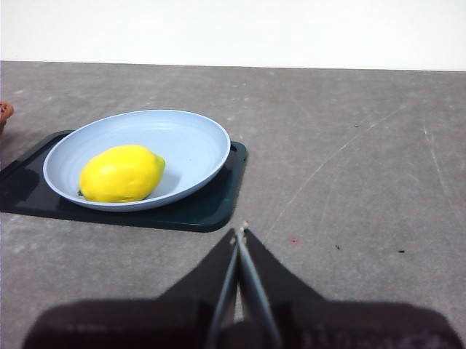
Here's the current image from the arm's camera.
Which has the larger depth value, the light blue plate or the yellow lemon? The light blue plate is further.
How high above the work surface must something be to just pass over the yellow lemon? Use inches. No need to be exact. Its top is 2 inches up.
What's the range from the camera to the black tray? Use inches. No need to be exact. About 14 inches.
